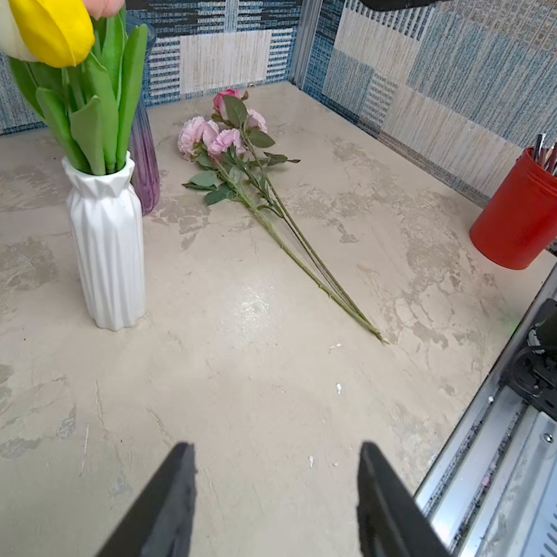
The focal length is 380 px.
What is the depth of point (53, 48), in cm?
18.4
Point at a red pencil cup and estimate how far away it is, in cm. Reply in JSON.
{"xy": [538, 203], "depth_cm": 55.1}
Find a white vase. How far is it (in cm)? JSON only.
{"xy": [104, 203], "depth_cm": 30.2}
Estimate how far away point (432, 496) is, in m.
0.35
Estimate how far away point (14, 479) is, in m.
0.30
